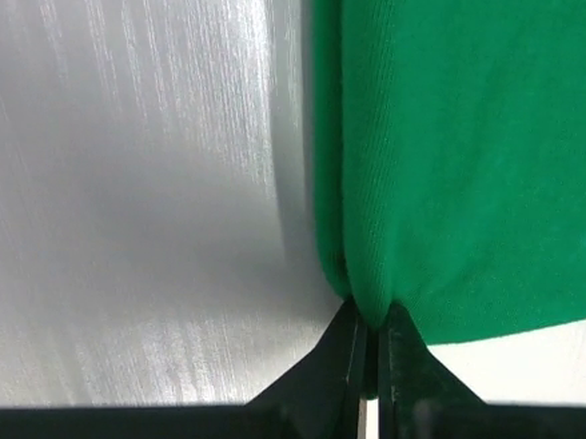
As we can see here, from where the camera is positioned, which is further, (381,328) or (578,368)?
(578,368)

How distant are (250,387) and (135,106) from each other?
3.01 inches

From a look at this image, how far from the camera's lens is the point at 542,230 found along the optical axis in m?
0.16

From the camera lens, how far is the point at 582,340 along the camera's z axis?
0.21 metres

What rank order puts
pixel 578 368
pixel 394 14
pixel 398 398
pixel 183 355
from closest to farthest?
pixel 398 398, pixel 394 14, pixel 183 355, pixel 578 368

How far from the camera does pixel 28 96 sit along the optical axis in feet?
0.32

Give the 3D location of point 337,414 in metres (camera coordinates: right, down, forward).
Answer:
(0.006, 0.026, 0.075)

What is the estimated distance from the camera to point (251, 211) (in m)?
0.12

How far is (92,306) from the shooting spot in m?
0.12

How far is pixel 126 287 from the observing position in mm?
120

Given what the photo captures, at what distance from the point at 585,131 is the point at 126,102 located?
11.4 centimetres

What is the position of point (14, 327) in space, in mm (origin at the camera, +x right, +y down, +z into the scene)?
(-51, 20, 115)

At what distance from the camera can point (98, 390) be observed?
129 millimetres

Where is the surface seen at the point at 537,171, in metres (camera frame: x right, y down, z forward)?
(0.065, -0.013, 0.146)

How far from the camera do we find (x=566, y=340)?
0.20m

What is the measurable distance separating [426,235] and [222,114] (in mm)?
59

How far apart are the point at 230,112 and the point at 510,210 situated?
0.08m

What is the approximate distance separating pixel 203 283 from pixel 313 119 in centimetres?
4.2

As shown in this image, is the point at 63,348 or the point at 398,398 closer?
the point at 398,398

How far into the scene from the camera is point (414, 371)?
9.2 centimetres

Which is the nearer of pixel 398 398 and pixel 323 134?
pixel 398 398

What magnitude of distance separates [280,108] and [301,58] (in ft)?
0.03

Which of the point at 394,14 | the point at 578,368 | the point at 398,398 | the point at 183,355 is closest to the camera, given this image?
the point at 398,398
